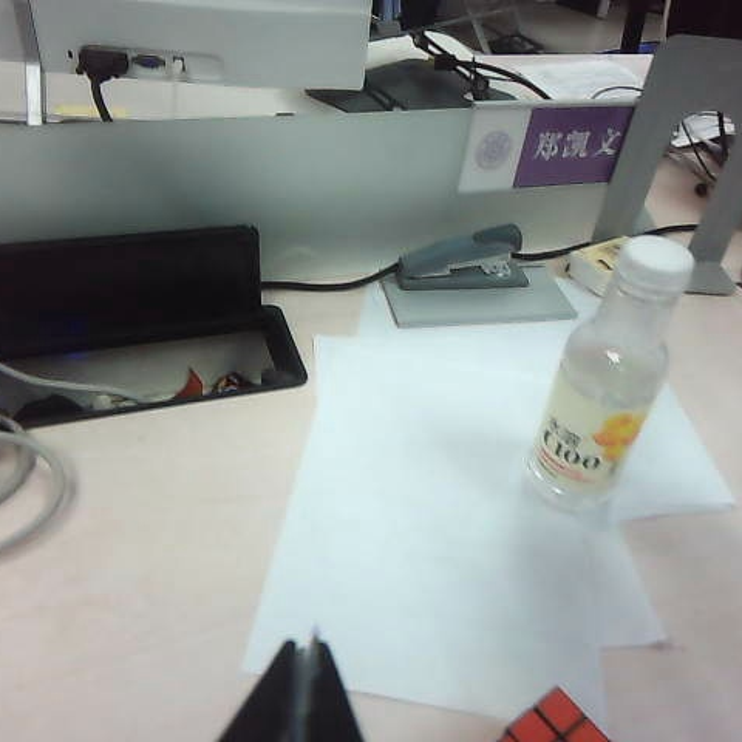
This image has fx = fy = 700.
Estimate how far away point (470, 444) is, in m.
0.552
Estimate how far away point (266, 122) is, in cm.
58.9
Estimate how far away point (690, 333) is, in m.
0.692
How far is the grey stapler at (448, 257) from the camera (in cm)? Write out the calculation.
Physical size ≈ 11.1 cm
Edges: (401, 260), (511, 255)
Apparent size = √((511 - 401)² + (260 - 255)²) = 110 px
Distance from the camera = focal length × physical size / apparent size = 700 × 11.1 / 110 = 70.6 cm
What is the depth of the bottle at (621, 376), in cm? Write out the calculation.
Physical size ≈ 6.0 cm
Edges: (563, 357), (659, 388)
Apparent size = √((659 - 563)² + (388 - 357)²) = 101 px
Distance from the camera = focal length × physical size / apparent size = 700 × 6.0 / 101 = 41.6 cm
